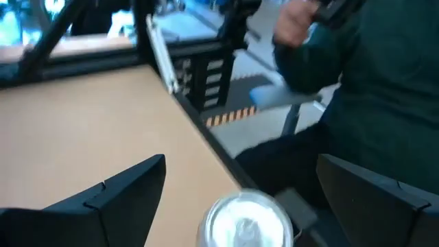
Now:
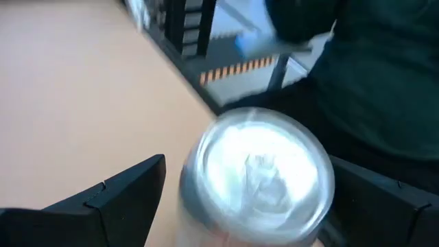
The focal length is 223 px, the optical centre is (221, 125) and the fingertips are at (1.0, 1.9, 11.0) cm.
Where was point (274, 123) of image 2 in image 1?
[257, 199]
